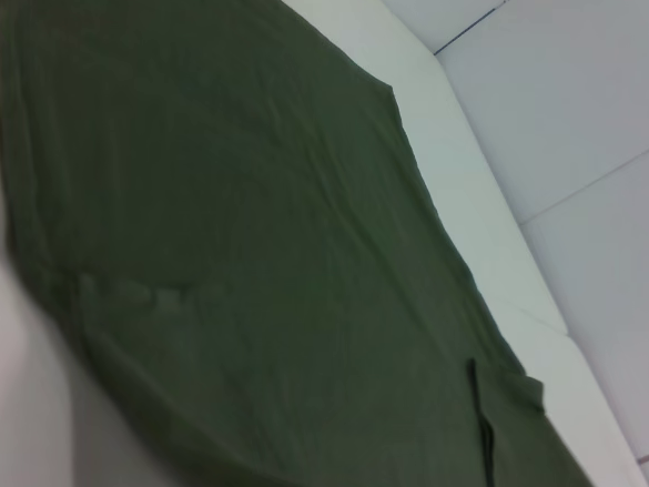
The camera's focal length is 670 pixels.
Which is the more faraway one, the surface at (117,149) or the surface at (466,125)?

The surface at (466,125).

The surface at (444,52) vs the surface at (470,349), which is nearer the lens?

The surface at (470,349).

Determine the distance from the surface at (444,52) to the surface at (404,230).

672 millimetres.

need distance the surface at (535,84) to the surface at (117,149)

873 millimetres.

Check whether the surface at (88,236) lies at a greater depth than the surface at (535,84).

No.

